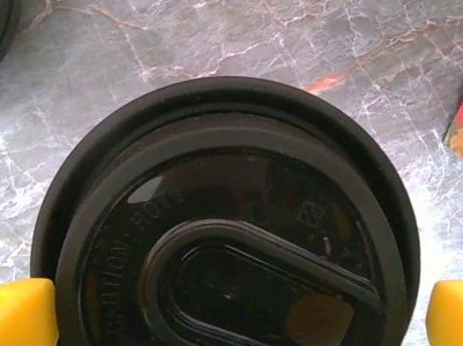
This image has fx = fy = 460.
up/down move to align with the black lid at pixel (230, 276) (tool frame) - Up by 3 mm.
